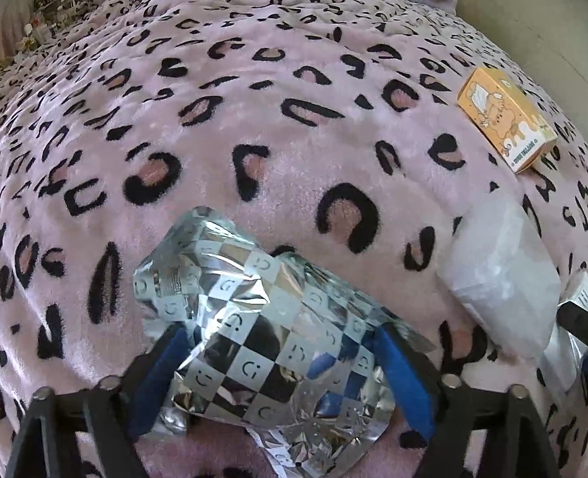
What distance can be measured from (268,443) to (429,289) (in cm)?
10.1

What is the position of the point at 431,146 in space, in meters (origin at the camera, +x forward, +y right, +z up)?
(0.152, 0.091, 0.062)

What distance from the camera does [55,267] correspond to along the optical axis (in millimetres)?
109

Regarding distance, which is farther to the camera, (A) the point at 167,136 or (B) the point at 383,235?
(A) the point at 167,136

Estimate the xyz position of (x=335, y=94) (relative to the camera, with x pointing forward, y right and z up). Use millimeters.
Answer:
(174, 31, 106)

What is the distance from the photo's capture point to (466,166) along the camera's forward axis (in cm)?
14.7

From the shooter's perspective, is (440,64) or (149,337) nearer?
(149,337)

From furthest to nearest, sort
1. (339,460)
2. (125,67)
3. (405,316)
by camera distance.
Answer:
(125,67) > (405,316) > (339,460)

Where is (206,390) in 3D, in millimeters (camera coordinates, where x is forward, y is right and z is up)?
(77, -30, -52)

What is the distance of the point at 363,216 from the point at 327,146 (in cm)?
4.8

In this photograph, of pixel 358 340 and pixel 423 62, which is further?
pixel 423 62

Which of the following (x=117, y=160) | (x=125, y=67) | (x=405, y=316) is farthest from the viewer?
(x=125, y=67)

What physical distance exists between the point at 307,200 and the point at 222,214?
1.60 inches

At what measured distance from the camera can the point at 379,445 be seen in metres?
0.088

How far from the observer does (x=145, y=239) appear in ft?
0.386

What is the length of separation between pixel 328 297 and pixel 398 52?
28.0cm

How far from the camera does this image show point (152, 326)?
0.100 m

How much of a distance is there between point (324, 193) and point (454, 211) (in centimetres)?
8.0

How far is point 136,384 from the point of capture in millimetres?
61

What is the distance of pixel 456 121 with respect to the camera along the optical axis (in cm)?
16.5

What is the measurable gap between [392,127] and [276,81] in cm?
9.4

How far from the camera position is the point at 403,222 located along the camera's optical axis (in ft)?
0.420

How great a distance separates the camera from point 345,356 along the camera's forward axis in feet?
0.290
